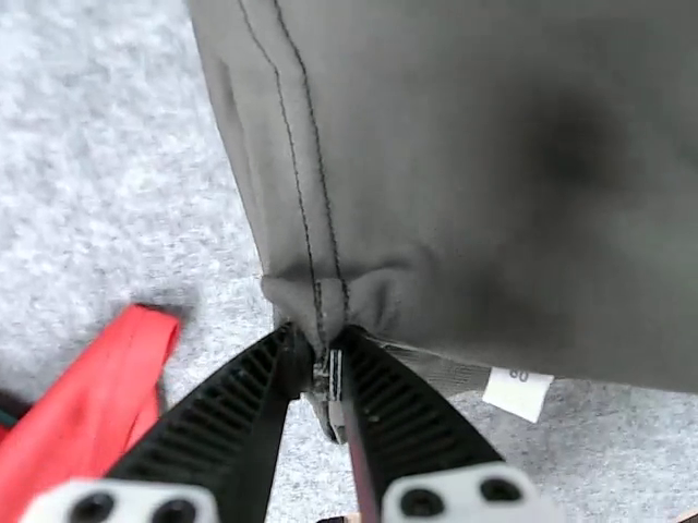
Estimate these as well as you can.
<question>How far does the surface at <88, 130> sit from the surface at <444, 474>?</question>
<answer>117 mm</answer>
<question>Determine whether the surface at <513, 94> is positioned farther from the camera than the surface at <179, 263>. True or false?</question>
<answer>false</answer>
<question>i need the depth for the surface at <254, 271></question>
<answer>162 mm</answer>
<question>Less than 170 mm from the camera: is that where the surface at <444, 474> is? True or false?</question>
<answer>true</answer>
<question>What's the distance to the surface at <145, 55> from the camera position?</question>
<answer>120 mm</answer>
<question>How far are the surface at <145, 55> and the surface at <179, 263> from each other?</question>
<answer>64 mm</answer>
<question>More than 81 mm between the camera and the surface at <580, 80>? True or false?</question>
<answer>true</answer>
